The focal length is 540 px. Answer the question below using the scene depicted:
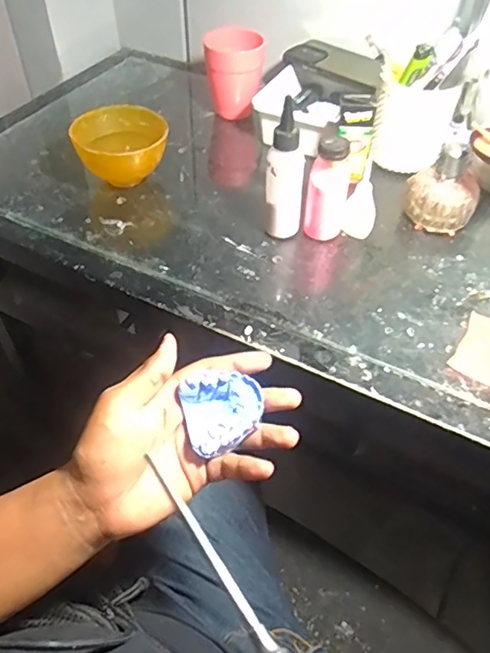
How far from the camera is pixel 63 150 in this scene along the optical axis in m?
0.694

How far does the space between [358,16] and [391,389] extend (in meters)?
0.549

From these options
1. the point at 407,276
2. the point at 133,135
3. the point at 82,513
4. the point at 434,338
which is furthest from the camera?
the point at 133,135

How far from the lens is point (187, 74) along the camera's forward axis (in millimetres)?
869

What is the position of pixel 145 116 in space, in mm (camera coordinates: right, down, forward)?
(-121, -256, 650)

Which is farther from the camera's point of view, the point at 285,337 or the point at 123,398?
the point at 285,337

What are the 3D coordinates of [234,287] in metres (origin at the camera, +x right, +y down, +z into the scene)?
(-0.011, -0.039, 0.539)

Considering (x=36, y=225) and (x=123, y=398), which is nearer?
(x=123, y=398)

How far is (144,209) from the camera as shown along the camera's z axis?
61.9 cm

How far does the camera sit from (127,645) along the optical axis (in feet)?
1.142

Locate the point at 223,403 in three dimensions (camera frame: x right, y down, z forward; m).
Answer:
(-0.016, 0.057, 0.395)

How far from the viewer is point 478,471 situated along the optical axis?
509mm

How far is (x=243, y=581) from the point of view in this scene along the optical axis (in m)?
0.533

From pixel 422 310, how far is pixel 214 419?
9.89 inches

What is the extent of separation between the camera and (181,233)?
59.2 cm

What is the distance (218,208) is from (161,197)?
0.070 m

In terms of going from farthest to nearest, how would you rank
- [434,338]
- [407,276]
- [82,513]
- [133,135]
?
[133,135], [407,276], [434,338], [82,513]

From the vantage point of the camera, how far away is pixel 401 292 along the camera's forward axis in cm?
53.8

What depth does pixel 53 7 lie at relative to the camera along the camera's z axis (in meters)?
0.781

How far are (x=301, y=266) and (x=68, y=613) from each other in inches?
14.63

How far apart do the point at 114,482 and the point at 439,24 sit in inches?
26.72

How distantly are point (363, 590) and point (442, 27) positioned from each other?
0.706 m

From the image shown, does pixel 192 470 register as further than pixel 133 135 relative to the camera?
No
